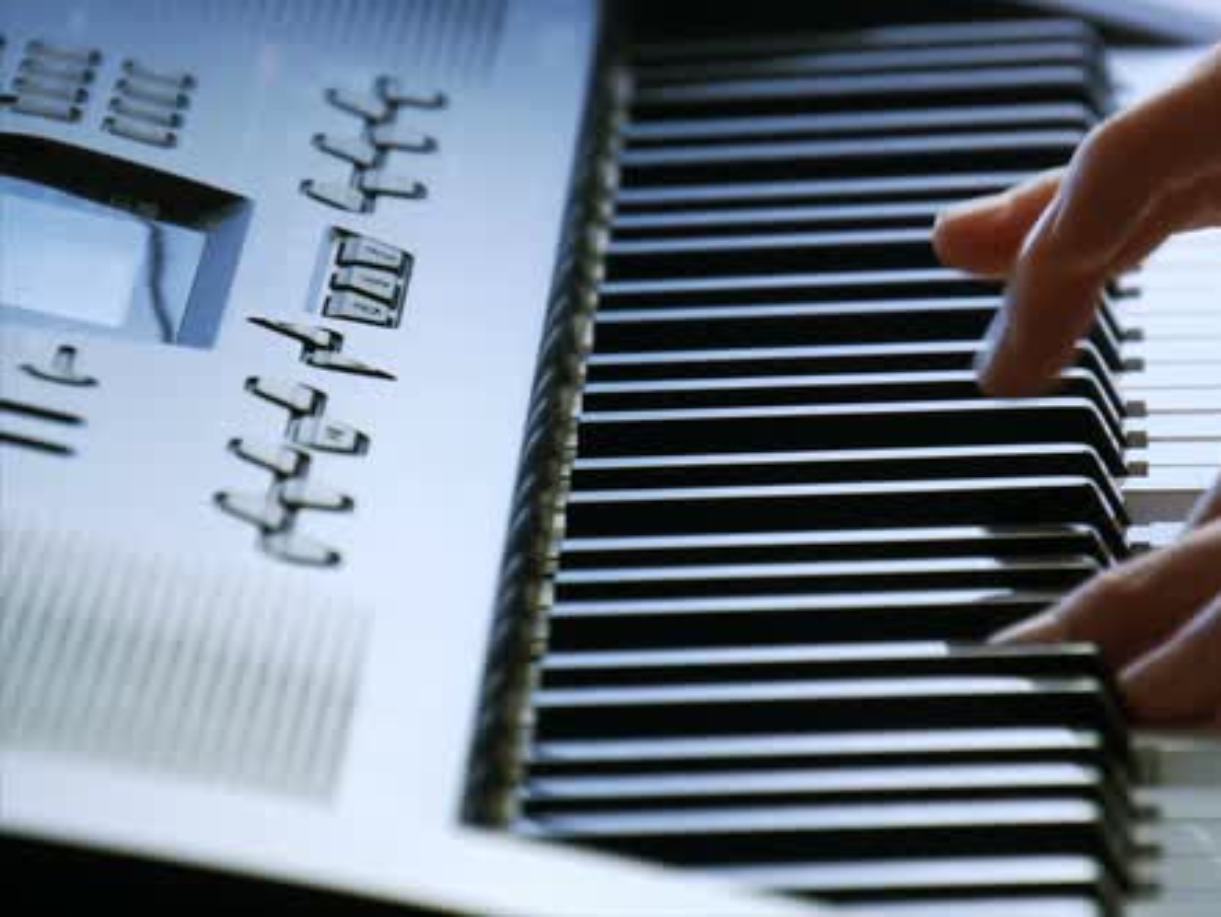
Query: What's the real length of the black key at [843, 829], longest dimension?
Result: 9.0 cm
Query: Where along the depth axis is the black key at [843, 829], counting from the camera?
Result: 48.7 cm
